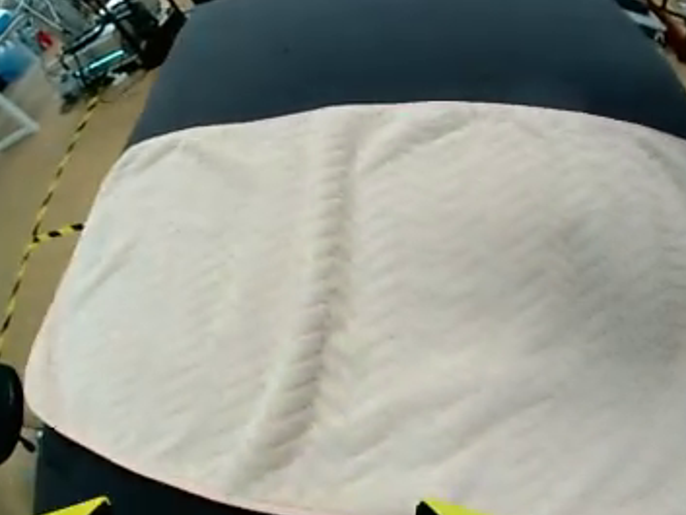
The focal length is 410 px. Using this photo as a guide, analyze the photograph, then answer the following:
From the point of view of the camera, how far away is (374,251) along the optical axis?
0.966 feet

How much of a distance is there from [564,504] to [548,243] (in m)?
0.17

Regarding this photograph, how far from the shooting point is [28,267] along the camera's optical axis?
58.32 inches

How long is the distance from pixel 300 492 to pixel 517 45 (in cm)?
47.7

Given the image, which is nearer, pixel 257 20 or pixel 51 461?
pixel 51 461

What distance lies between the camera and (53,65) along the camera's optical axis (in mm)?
2249

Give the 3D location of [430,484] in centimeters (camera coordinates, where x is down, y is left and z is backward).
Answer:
(13.0, -5.8, -21.5)

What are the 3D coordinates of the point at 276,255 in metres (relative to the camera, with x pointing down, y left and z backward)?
(-0.002, 0.049, -0.307)

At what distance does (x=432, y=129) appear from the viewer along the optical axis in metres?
0.34

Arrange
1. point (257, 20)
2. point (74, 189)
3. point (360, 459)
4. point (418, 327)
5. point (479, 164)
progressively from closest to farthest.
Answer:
point (360, 459) → point (418, 327) → point (479, 164) → point (257, 20) → point (74, 189)

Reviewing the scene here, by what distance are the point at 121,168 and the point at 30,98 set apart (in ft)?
10.63

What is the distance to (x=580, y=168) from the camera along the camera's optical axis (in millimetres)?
299

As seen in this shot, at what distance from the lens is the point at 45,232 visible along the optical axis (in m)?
1.56

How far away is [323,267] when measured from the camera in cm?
29.1

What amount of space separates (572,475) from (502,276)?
0.14 meters

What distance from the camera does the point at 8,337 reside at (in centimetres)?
131.5

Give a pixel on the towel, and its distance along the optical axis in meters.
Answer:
[416,294], 0.275 meters
